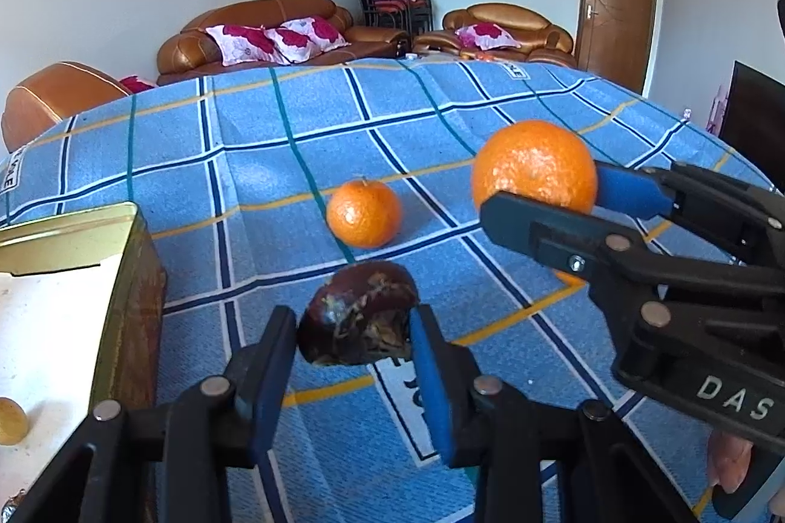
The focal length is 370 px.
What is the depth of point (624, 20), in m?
2.721
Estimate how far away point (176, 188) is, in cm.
28.1
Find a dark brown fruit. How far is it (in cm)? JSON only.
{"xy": [357, 317], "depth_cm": 10.9}
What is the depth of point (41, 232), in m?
0.184
